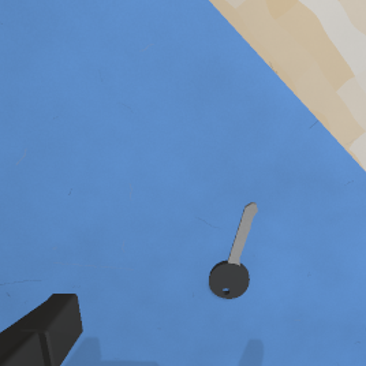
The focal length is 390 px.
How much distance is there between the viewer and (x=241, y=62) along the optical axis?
0.539 ft

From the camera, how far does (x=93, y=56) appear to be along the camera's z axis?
0.561 ft

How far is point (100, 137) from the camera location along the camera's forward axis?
182 mm

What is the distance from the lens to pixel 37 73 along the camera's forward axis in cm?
17.6

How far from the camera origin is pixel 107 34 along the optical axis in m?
0.167

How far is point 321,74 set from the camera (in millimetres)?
163

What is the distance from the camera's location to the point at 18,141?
187mm

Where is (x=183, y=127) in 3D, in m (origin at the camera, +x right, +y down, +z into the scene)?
(0.002, -0.025, 0.177)

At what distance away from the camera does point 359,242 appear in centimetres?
18.6

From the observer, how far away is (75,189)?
0.192 meters
